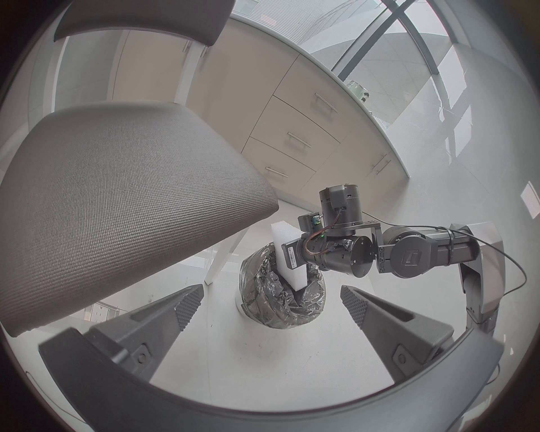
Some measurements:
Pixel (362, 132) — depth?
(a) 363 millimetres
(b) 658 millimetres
b

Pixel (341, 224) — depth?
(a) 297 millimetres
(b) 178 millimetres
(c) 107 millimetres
b

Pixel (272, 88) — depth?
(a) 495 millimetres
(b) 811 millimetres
a

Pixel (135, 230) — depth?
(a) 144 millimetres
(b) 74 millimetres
b

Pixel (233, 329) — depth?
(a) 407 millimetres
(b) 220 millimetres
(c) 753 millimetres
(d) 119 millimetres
a

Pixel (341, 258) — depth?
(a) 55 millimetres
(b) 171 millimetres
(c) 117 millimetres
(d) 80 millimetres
b

